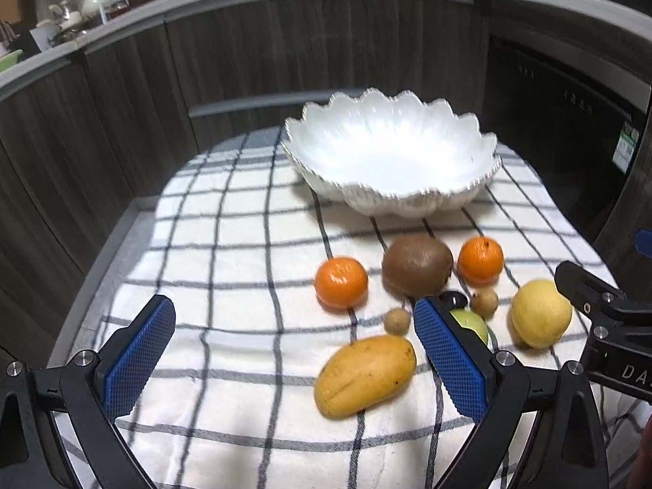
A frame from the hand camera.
lens-to-kiwi at [417, 265] distance ... 22 centimeters
measured distance the kiwi at [417, 265] to the scalloped white bowl at [380, 154] ... 24 centimeters
the tangerine at [341, 282] span across ... 4 centimeters
